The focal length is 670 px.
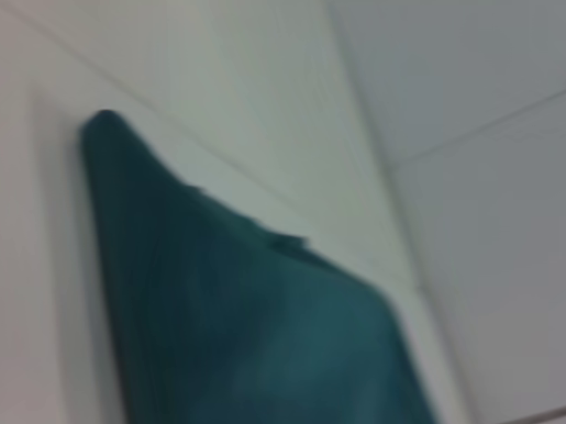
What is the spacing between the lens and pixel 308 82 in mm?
763

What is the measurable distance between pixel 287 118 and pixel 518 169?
1.257 feet

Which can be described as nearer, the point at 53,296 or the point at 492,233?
the point at 53,296

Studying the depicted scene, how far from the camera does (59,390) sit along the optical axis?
0.262 m

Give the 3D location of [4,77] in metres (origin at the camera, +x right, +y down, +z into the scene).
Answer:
(-0.130, -0.063, 0.310)

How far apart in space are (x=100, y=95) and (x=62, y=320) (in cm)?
14.8

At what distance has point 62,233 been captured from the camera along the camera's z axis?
0.984ft

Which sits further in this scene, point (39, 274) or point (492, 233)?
point (492, 233)

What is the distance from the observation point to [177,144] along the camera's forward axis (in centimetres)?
42.9

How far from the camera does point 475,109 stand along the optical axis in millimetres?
934

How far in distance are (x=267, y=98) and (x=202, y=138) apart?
0.170m

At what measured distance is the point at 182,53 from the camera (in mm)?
497

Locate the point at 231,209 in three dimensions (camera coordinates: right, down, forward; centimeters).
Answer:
(-3.3, -0.2, 42.7)

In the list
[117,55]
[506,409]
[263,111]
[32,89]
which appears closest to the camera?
[32,89]

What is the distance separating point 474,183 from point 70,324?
2.371 feet

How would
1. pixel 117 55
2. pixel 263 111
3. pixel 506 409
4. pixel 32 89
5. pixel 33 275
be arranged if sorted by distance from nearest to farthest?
pixel 33 275
pixel 32 89
pixel 117 55
pixel 263 111
pixel 506 409

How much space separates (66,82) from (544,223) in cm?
66.7

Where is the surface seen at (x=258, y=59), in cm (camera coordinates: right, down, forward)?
(-2.3, -14.7, 64.5)

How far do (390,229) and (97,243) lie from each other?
1.779 ft

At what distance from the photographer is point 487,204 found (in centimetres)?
89.4

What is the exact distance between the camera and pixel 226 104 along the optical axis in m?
0.528

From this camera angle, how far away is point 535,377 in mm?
812

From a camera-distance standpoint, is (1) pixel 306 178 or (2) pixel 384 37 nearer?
(1) pixel 306 178
